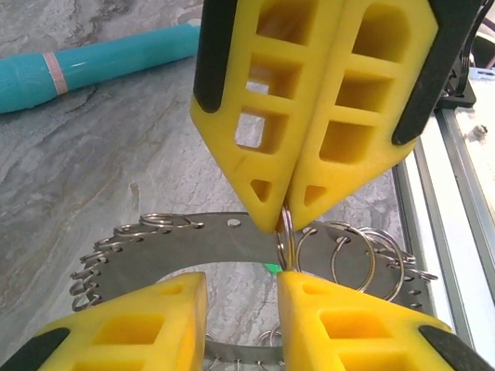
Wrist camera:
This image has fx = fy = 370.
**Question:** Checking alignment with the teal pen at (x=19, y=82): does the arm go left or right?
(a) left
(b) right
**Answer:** a

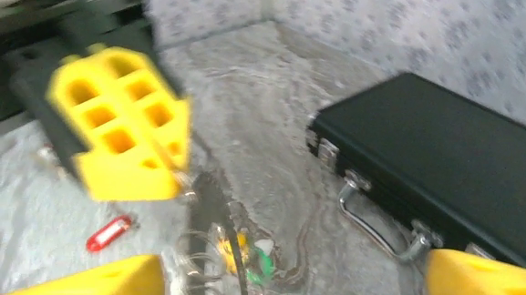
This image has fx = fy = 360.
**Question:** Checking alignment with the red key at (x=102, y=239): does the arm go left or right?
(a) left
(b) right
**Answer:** a

